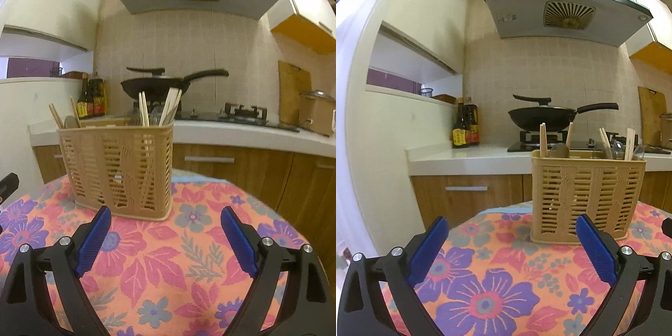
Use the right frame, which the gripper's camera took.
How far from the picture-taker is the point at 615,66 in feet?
2.606

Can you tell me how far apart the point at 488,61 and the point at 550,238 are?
1.116 metres

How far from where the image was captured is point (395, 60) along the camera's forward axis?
1.795ft

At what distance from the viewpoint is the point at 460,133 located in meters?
0.804

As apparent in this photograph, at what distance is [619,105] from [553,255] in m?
1.133

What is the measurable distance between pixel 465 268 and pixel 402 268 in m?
0.176

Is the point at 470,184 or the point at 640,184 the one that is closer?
the point at 640,184

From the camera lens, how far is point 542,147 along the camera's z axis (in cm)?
20.8

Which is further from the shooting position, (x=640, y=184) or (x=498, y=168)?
(x=498, y=168)

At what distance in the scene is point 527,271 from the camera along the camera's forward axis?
0.190 metres

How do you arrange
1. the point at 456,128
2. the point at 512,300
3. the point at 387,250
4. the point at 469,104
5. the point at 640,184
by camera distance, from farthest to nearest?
the point at 469,104
the point at 456,128
the point at 387,250
the point at 640,184
the point at 512,300

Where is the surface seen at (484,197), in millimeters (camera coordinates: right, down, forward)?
(-62, 91, 500)

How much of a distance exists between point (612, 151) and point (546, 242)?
200mm

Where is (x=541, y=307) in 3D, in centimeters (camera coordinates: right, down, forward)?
(4.0, 16.0, 13.0)

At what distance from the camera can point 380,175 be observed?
0.381 m

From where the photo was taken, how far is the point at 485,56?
93.2 centimetres

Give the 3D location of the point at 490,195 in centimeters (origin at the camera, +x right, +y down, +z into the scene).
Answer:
(-4.2, 8.3, 49.5)

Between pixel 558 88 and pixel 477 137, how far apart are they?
0.604m

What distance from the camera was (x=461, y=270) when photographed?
19.5 cm

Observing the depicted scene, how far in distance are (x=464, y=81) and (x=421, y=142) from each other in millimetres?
635

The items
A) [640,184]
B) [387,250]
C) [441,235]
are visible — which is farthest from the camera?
[387,250]

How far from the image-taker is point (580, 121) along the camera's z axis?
3.091 feet
